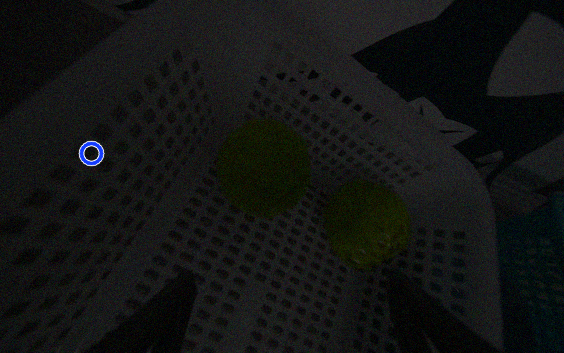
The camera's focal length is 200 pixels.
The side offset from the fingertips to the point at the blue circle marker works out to 3.5 in to the left.
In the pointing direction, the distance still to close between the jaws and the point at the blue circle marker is 0.8 in.
